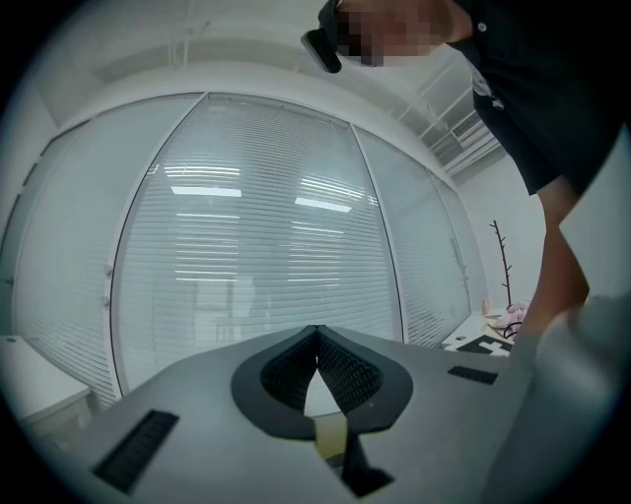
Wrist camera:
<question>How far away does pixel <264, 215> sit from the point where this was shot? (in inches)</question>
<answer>19.6 inches</answer>
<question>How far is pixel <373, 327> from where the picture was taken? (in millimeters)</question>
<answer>519 millimeters</answer>
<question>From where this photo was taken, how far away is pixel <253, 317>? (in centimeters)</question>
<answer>39.5 centimeters</answer>
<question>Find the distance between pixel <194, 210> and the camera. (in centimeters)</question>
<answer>41.1 centimeters</answer>
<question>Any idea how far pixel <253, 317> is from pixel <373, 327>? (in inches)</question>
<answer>17.0 inches</answer>
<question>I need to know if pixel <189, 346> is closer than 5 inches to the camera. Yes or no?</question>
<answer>no</answer>
